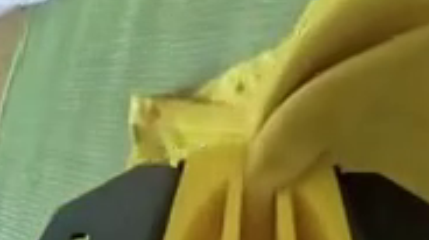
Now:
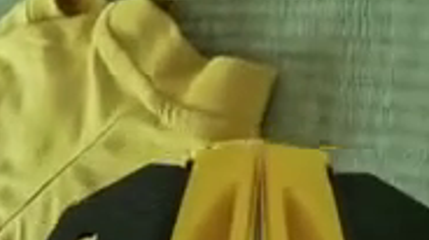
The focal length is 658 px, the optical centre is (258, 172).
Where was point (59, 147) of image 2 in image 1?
hidden
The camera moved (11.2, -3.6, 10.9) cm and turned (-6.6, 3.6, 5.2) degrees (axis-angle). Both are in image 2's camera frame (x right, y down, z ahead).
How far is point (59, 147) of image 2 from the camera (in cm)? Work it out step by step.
In image 1: hidden, so can't triangulate
Depth: about 32.1 cm
